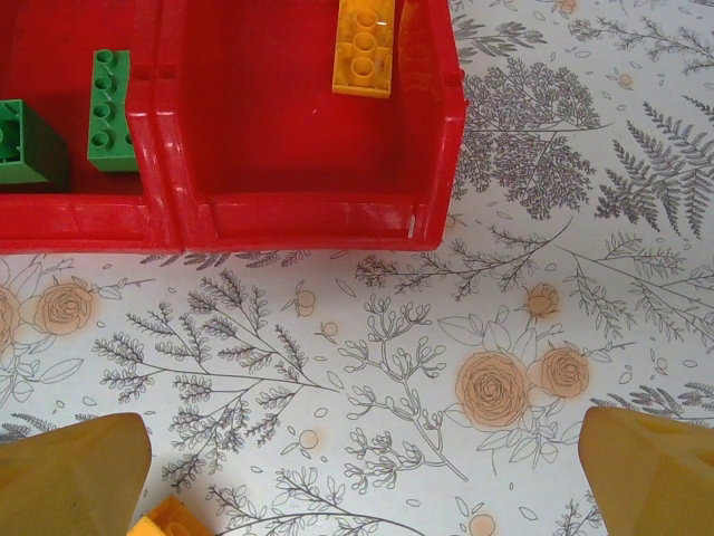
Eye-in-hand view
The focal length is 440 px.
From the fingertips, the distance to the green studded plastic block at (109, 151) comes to 198 millimeters.
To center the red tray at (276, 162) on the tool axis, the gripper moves 46 millimeters to the left and 22 millimeters up.
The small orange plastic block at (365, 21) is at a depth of 244 millimeters.
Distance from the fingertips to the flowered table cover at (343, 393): 129 millimeters.
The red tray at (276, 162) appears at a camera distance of 241 millimeters.
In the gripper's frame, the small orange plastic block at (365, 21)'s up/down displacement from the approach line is 94 millimeters up.
